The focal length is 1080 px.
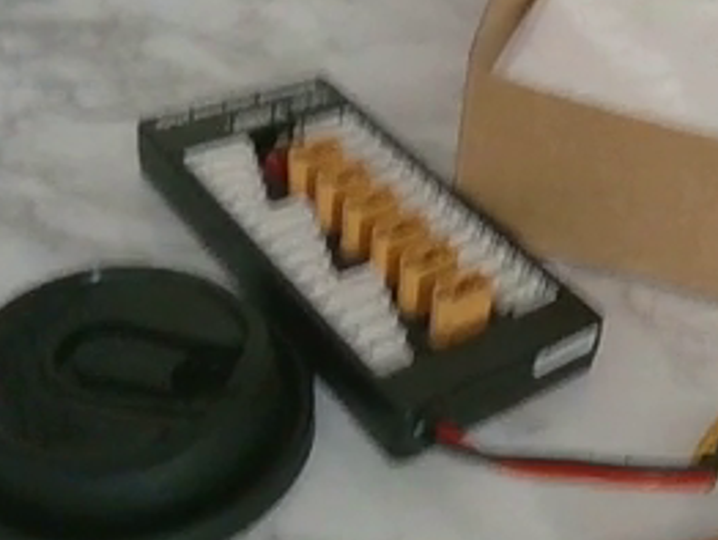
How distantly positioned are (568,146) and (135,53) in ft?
0.602

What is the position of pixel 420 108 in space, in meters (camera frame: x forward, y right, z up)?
(0.387, 0.023, 0.058)

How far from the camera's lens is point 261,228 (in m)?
0.300

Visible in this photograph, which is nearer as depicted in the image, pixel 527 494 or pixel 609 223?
pixel 527 494

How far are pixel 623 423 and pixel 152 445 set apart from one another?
0.384ft

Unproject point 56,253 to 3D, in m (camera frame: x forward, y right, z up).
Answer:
(0.315, -0.084, 0.005)

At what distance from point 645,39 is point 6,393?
243 millimetres

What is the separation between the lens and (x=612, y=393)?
0.921 feet

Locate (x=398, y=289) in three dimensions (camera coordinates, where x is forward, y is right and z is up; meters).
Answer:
(0.286, 0.011, -0.005)

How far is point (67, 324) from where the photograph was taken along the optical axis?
26.4 cm

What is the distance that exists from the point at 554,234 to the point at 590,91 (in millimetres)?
54

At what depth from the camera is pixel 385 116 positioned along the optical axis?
1.253 ft

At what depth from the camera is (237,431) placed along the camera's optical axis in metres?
0.245

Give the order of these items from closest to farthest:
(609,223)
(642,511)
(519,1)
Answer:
1. (642,511)
2. (609,223)
3. (519,1)

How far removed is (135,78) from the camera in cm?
39.1

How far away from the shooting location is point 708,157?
280mm

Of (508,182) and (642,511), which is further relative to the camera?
(508,182)

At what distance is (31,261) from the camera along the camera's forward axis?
0.312 m

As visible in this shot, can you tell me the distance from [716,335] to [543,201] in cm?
6.3

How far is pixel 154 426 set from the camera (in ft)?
0.802

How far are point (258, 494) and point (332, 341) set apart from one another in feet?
0.147

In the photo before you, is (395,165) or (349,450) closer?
(349,450)

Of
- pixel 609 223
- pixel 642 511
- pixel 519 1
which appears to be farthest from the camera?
pixel 519 1
